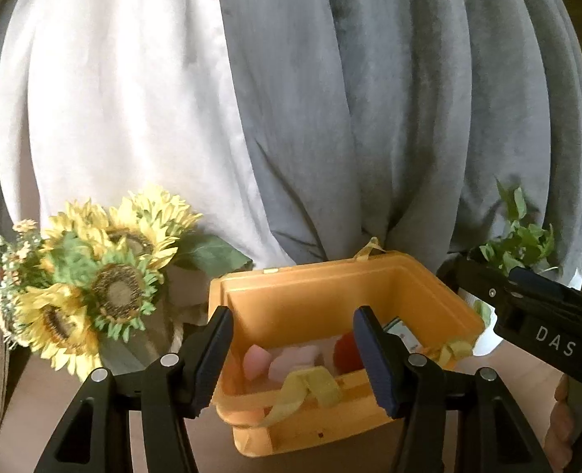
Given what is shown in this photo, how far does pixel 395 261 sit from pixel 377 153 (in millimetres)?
160

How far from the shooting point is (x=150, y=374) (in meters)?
0.06

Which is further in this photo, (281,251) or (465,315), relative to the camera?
(281,251)

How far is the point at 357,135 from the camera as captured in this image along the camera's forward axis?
0.31m

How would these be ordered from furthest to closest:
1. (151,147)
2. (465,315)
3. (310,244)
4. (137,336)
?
(310,244) > (151,147) > (465,315) > (137,336)

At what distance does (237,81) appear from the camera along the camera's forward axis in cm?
32.0

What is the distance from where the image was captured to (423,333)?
303mm

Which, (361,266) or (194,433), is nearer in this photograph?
(194,433)

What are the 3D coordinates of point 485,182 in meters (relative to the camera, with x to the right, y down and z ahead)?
(0.336, -0.097, 0.341)

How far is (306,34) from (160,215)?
0.26 metres

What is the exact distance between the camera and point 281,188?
39.4 centimetres

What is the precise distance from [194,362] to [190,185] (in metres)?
0.28

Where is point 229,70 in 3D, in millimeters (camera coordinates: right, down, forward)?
(-91, -247, 314)

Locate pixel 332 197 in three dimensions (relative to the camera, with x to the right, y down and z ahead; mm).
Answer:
(56, -52, 338)

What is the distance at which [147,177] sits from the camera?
0.31 meters

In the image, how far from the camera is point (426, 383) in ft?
0.20

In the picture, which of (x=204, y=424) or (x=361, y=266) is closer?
(x=204, y=424)

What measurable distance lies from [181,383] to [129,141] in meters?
0.34

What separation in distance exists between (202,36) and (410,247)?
1.481ft

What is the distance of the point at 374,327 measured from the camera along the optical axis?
0.305ft

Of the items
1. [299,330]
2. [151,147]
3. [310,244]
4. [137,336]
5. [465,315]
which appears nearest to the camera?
[137,336]

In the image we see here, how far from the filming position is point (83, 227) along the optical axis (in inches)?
6.99

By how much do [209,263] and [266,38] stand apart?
30.0 cm
